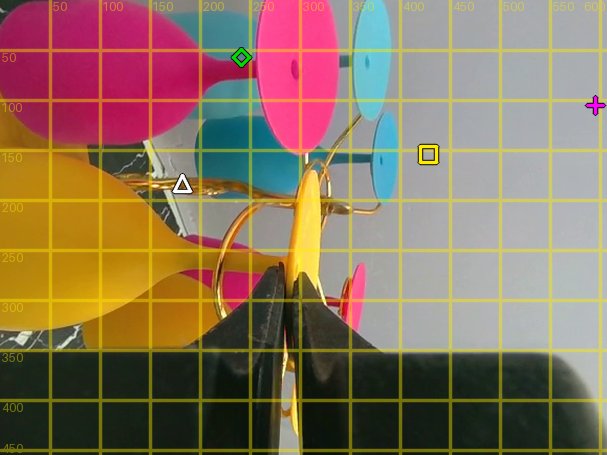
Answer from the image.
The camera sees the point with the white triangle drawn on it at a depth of 32.1cm.
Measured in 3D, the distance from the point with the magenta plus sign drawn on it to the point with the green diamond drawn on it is 30.7cm.
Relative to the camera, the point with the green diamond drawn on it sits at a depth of 27.8cm.
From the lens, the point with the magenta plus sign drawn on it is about 35.9cm away.
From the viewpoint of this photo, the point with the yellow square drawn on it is 44.7cm away.
